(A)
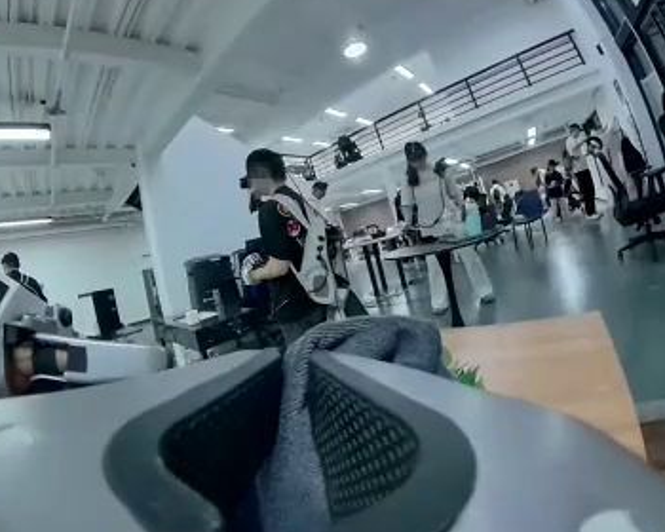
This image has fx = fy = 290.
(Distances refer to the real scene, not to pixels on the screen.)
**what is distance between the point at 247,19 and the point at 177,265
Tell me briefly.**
Around 2.70 m, point to point.

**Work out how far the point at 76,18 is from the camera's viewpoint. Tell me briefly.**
It's 0.93 m away.

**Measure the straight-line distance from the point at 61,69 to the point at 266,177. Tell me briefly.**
Somewhere around 1.60 m.

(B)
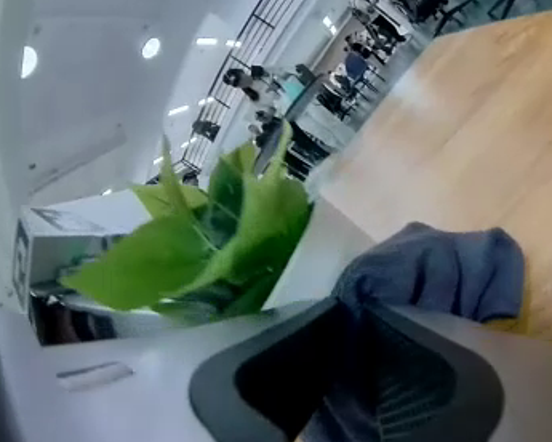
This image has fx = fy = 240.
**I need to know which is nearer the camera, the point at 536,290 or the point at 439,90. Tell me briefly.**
That would be the point at 536,290.

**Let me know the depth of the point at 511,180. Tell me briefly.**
Approximately 0.10 m.

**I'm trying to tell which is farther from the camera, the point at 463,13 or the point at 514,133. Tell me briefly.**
The point at 463,13 is more distant.

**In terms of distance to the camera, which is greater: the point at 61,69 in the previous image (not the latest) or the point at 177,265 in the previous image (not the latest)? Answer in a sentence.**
That's the point at 177,265 in the previous image (not the latest).

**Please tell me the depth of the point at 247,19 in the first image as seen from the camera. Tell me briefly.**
Roughly 1.33 m from the viewpoint.

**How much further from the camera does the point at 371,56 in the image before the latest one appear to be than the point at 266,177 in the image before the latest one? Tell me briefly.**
It's 4.71 m farther away.

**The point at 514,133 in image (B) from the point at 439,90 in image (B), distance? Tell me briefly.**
approx 0.22 m

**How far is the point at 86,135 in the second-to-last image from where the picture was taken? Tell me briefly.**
Maybe 2.27 m.

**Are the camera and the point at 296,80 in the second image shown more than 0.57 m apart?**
Yes.

